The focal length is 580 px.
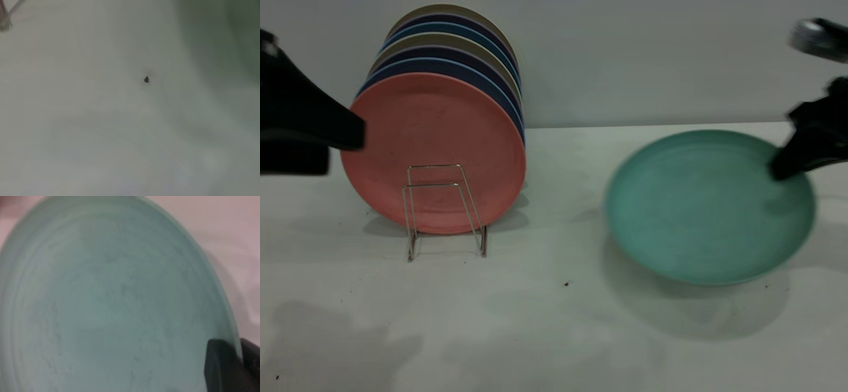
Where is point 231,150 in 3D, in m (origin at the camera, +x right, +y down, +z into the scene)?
(0.075, 0.039, 0.425)

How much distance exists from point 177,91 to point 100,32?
0.071 meters

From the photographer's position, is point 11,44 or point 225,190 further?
point 225,190

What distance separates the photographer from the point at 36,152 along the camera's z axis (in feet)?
1.089

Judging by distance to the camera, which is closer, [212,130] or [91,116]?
[91,116]

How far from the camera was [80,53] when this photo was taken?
367 millimetres

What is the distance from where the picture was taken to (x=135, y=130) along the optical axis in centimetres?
37.7

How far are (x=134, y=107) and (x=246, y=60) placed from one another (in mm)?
123

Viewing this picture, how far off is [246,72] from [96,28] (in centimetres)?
13.9

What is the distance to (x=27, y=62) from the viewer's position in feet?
1.126

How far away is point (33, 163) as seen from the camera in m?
0.329

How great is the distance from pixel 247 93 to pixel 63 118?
0.167 m

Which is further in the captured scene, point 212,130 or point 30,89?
point 212,130

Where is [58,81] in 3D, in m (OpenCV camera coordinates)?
(-0.043, -0.010, 0.353)

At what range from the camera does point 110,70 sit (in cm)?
37.8

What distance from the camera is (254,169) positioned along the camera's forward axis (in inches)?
17.09

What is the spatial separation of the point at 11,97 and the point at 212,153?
156mm

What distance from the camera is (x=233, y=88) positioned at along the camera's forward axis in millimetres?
443

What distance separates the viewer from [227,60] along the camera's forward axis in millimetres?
446

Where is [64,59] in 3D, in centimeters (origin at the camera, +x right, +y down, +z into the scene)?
(-4.0, -2.4, 36.0)

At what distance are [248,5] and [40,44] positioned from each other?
20.0 centimetres
